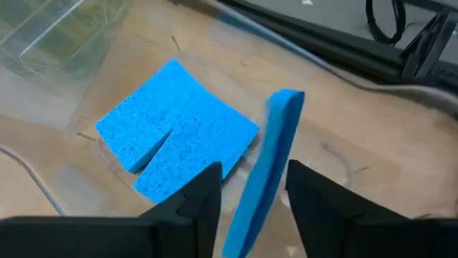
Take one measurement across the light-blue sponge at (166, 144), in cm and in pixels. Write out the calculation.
Real size ≈ 10.1 cm
Edge pixels: (134, 172), (219, 100)
Size in the image = √((219 - 134)² + (172 - 100)²) = 111 px
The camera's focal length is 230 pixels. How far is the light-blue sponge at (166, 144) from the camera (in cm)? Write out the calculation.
Distance = focal length · real size / size in the image = 230 · 10.1 / 111 = 20.9 cm
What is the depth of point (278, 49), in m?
0.246
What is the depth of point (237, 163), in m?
0.211
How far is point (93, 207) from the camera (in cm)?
21.7
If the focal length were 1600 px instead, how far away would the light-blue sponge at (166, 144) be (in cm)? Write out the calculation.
Distance = focal length · real size / size in the image = 1600 · 10.1 / 111 = 145.6 cm
